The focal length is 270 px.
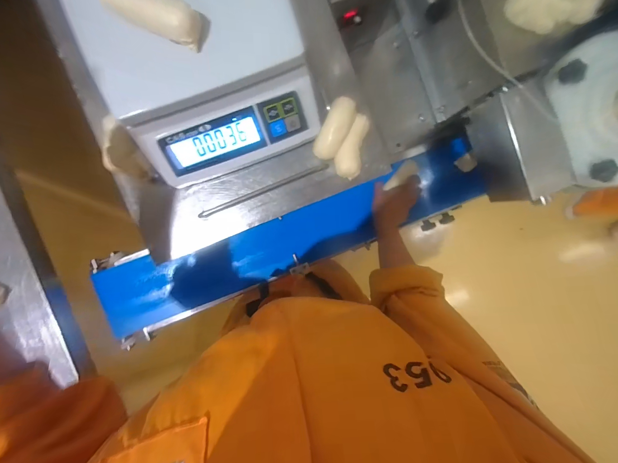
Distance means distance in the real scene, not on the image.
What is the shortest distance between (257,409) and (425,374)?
0.426 feet

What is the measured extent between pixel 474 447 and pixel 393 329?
99 mm

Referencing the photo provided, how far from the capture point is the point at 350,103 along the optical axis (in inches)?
16.00

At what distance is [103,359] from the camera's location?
1.925ft

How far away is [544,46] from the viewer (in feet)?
1.586

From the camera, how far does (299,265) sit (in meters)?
0.635

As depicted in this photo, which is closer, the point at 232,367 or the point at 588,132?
the point at 232,367

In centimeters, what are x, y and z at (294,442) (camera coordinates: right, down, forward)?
(-0.9, 13.3, 16.9)

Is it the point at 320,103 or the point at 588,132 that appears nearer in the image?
the point at 320,103

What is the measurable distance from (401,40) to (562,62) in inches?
13.47

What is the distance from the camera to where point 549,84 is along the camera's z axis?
1.533 feet

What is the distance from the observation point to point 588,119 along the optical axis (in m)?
0.478

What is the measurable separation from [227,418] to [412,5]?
818 mm

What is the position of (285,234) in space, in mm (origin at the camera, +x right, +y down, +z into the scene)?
(-56, 6, 637)

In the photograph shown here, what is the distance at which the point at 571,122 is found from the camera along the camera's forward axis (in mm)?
469

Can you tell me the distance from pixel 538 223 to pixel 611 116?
1.392 metres

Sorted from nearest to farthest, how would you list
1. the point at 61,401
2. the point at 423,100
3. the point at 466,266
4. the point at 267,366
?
the point at 267,366 < the point at 61,401 < the point at 423,100 < the point at 466,266

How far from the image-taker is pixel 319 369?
8.24 inches

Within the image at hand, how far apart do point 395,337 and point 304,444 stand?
0.389ft

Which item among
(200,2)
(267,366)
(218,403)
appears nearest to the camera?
(218,403)

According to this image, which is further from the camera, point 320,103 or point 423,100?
point 423,100

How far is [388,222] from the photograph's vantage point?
552 millimetres

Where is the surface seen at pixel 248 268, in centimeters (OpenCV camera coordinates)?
(-14.1, 8.6, 63.1)
